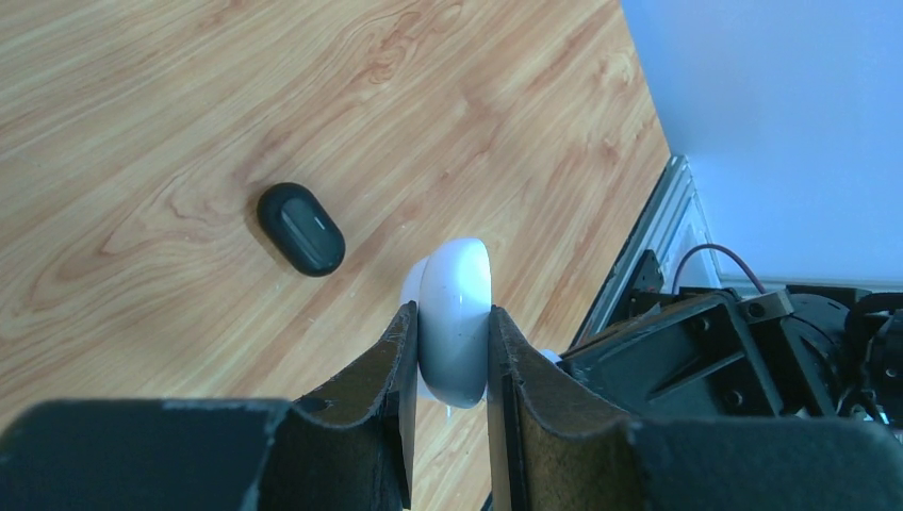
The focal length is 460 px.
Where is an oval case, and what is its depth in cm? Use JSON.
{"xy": [300, 228], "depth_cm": 28.9}
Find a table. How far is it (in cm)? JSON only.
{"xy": [138, 106], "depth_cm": 24.8}
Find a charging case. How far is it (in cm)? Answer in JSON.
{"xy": [456, 289], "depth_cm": 13.4}
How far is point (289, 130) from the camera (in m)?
0.305
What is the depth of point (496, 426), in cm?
10.9
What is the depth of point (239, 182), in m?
0.284
